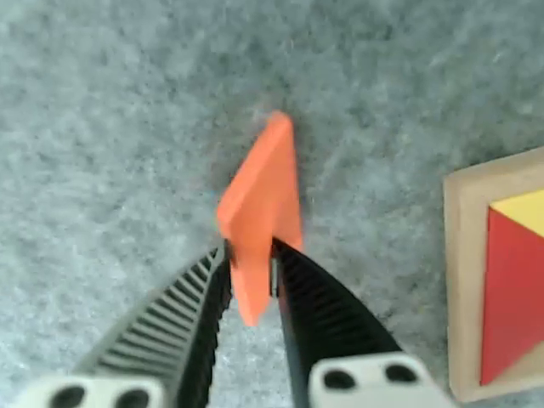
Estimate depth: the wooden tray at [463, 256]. 13.4 centimetres
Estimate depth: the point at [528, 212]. 12.5 centimetres
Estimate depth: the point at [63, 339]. 15.0 centimetres
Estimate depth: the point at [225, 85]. 10.5 centimetres
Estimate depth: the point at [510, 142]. 11.8 centimetres
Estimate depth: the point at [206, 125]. 11.0 centimetres
